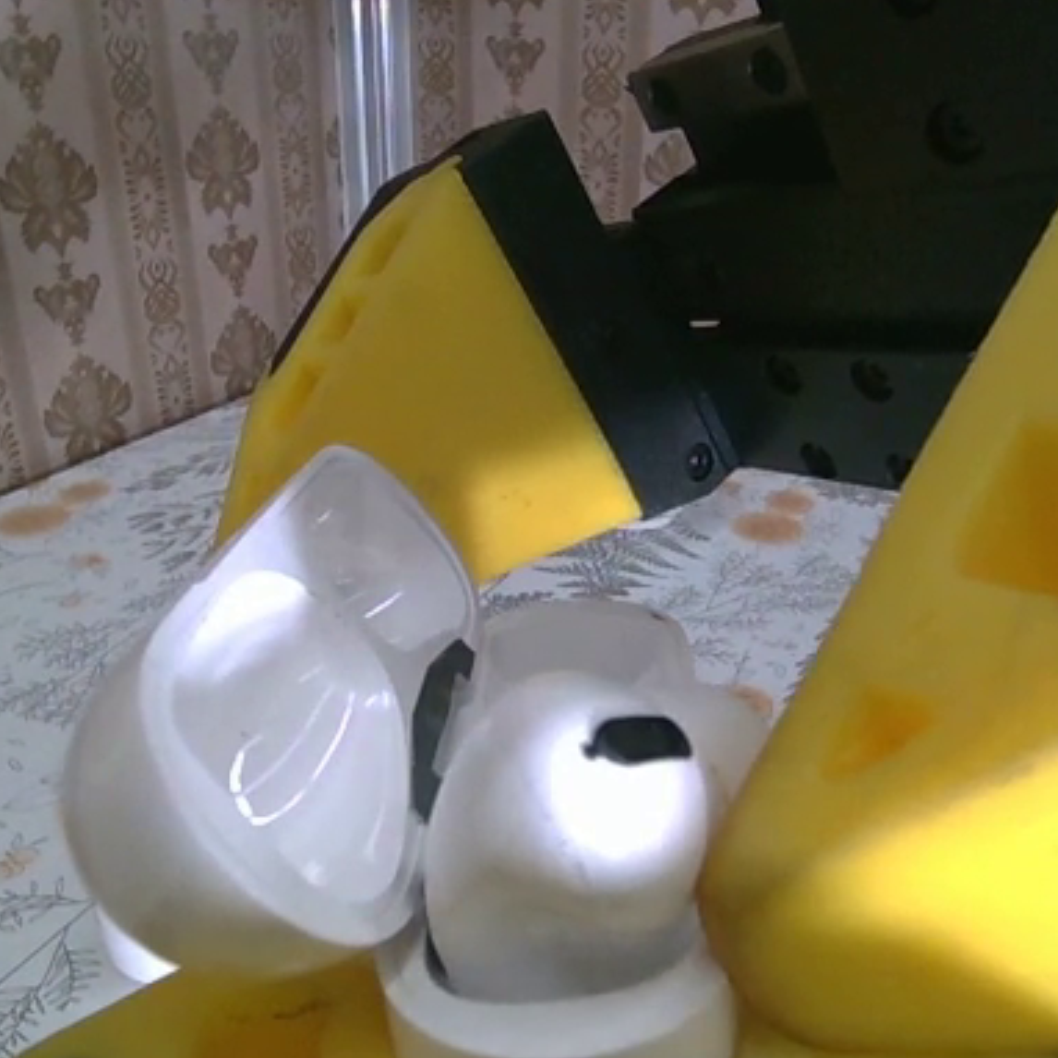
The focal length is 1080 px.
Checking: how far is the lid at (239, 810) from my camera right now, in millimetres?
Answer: 54 millimetres
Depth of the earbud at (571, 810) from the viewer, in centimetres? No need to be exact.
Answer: 6 centimetres
